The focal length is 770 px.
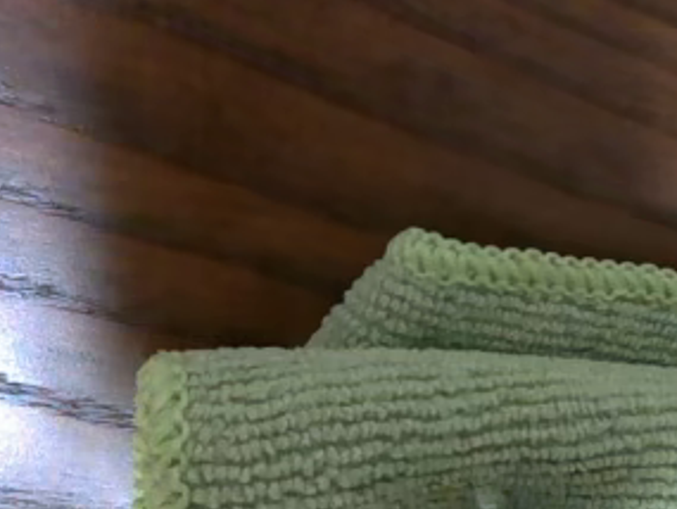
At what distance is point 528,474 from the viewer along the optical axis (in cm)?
8.6

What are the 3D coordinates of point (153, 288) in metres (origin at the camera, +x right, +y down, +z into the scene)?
(-0.021, 0.004, 0.093)

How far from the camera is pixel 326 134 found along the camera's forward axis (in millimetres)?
90

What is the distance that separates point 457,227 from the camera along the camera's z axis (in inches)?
3.77

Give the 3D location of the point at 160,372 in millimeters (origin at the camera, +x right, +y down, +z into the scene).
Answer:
(-19, 13, 89)

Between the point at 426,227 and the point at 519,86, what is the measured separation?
0.066ft

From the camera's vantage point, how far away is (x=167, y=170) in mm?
89

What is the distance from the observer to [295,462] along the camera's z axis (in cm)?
8.4

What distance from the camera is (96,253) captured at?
0.091 m

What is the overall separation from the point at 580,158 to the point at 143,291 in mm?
55

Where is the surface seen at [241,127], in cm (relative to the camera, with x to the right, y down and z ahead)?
(-1.0, -1.4, 8.9)

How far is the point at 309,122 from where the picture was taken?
0.294 ft

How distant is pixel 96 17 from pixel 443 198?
0.041 m

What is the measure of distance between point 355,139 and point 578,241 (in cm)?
3.2

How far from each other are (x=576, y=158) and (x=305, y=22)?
36 millimetres

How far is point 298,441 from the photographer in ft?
0.274

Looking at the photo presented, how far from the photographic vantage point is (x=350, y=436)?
84 mm

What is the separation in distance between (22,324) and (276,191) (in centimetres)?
3.2
